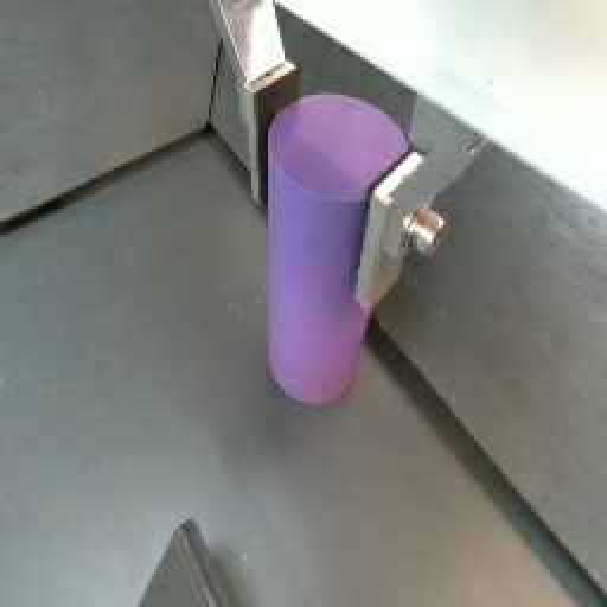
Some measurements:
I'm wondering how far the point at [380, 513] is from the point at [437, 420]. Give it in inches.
1.9
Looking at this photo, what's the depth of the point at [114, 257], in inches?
9.3
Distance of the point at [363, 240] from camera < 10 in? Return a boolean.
True
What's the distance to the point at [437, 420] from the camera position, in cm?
19.1
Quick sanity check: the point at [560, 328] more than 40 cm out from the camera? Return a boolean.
False
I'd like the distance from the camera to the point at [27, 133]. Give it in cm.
23.9
